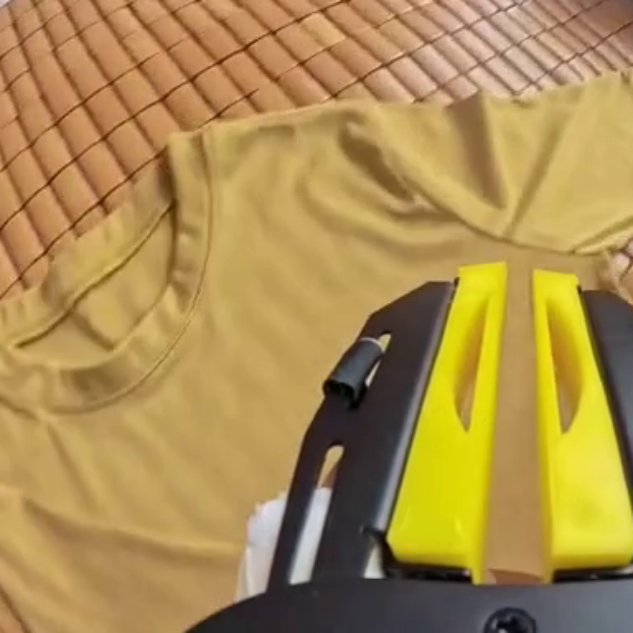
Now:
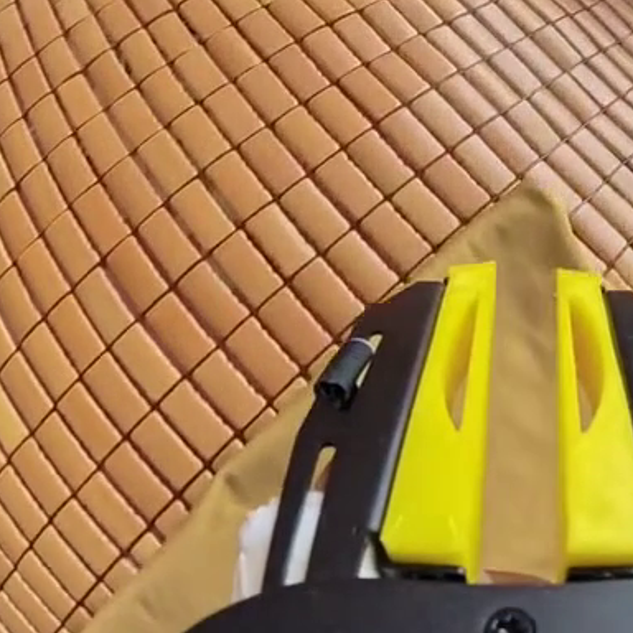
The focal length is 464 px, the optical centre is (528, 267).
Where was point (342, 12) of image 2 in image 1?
[394, 55]
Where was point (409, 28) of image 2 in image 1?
[450, 69]
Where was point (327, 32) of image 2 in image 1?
[384, 72]
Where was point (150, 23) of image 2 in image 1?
[222, 61]
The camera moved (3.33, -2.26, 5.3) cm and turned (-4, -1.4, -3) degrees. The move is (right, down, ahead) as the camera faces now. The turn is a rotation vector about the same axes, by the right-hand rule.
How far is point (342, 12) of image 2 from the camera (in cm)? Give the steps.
Same point in image 1: (394, 55)
Lens distortion: too large to triangulate
Depth ≈ 25.5 cm
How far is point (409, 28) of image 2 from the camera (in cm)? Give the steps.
Same point in image 1: (450, 69)
Lens distortion: too large to triangulate
Depth ≈ 27.0 cm
